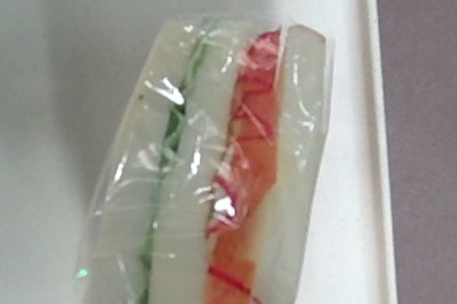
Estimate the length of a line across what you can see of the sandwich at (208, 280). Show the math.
Real size ≈ 4.7 cm
Opposite edges: (81, 257), (295, 297)
Apparent size = √((295 − 81)² + (297 − 257)²) = 218 px
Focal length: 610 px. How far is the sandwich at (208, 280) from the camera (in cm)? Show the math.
Distance from the camera = focal length × real size ÷ apparent size = 610 × 4.7 ÷ 218 = 13.2 cm
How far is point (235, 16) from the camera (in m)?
0.234
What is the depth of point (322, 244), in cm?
24.7
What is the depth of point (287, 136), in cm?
14.8
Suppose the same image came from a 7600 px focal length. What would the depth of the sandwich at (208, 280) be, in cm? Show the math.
Distance from the camera = focal length × real size ÷ apparent size = 7600 × 4.7 ÷ 218 = 163.9 cm
